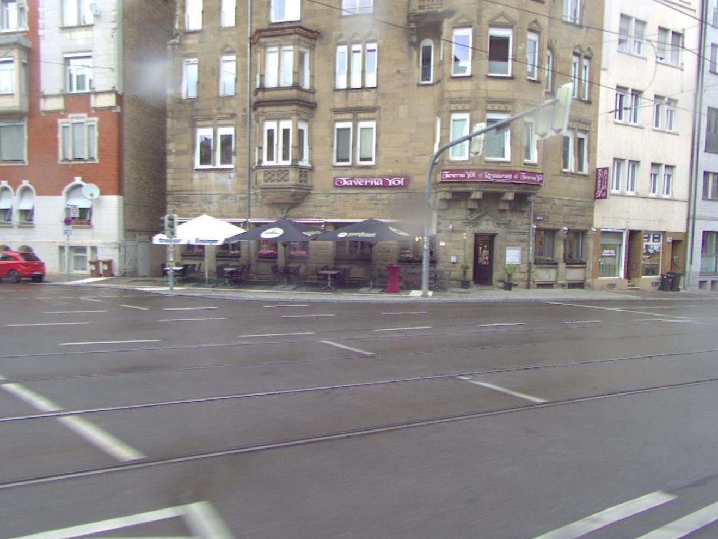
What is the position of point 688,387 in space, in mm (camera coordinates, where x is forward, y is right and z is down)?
(7175, 4131, 1437)

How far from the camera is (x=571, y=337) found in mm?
10948

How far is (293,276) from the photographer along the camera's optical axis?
25616 mm

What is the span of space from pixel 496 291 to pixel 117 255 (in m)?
19.6

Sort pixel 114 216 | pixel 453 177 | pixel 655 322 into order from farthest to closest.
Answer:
1. pixel 114 216
2. pixel 453 177
3. pixel 655 322

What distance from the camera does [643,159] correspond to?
3090cm

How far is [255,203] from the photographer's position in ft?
87.3

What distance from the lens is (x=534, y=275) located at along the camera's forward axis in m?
26.9

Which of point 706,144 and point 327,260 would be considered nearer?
point 327,260

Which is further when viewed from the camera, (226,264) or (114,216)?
(114,216)

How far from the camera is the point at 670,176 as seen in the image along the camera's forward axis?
32.4 metres

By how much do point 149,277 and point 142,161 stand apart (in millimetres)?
8201

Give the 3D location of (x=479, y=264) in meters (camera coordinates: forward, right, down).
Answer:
(26.37, 5.71, -0.23)

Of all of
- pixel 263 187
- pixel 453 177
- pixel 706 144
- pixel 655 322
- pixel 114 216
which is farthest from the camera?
pixel 706 144

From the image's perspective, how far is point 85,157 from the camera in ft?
92.5

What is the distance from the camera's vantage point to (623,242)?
30344 millimetres

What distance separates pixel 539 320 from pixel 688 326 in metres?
3.63

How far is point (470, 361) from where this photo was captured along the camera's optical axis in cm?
817

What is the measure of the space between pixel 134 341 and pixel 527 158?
20.9 metres

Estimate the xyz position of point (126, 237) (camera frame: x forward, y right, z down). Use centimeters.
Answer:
(2881, -1300, -171)

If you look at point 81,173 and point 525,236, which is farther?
point 81,173

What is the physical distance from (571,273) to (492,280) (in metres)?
5.50

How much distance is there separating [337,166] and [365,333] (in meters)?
16.7
